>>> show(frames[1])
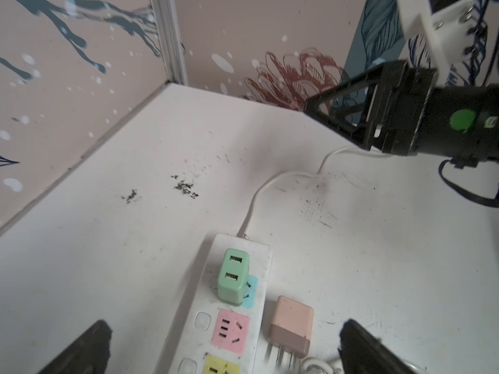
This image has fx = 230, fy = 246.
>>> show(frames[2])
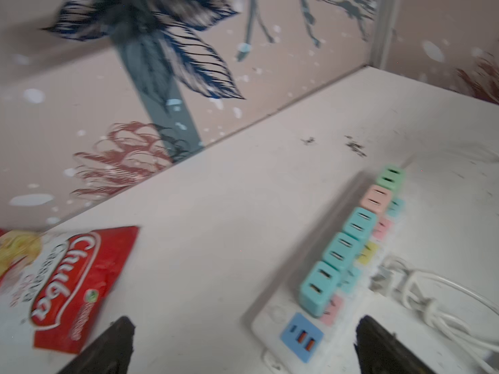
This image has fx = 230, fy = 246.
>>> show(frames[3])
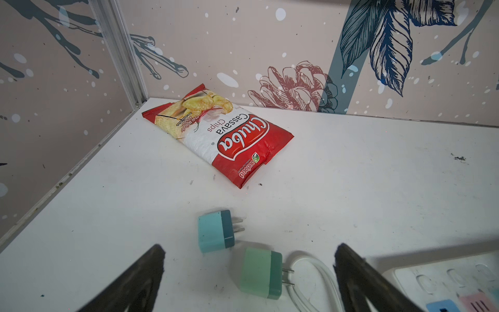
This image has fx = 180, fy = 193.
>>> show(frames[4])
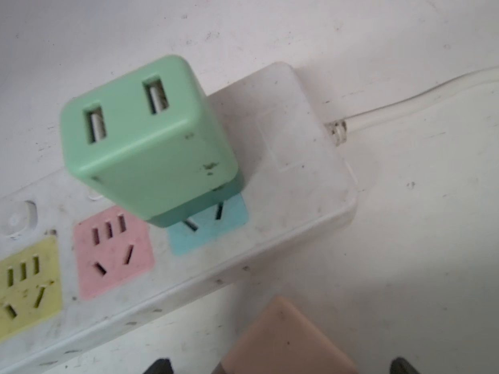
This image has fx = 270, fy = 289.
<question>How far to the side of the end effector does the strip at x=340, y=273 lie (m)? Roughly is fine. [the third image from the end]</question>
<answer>0.10 to the right</answer>
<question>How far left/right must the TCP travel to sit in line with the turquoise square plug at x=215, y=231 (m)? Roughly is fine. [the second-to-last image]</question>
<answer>0.04 to the left</answer>
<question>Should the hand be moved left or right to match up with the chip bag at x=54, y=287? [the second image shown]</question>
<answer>left</answer>
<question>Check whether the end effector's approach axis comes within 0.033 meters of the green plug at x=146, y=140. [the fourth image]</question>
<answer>no</answer>
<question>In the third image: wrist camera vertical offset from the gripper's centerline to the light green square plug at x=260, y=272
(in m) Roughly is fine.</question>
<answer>0.11 down</answer>
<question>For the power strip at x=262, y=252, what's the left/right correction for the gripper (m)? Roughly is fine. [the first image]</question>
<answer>0.05 to the right</answer>
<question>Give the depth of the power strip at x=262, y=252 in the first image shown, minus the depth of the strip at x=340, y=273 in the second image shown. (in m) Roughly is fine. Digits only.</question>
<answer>0.06</answer>
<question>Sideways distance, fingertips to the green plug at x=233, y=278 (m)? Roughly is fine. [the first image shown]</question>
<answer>0.01 to the right</answer>
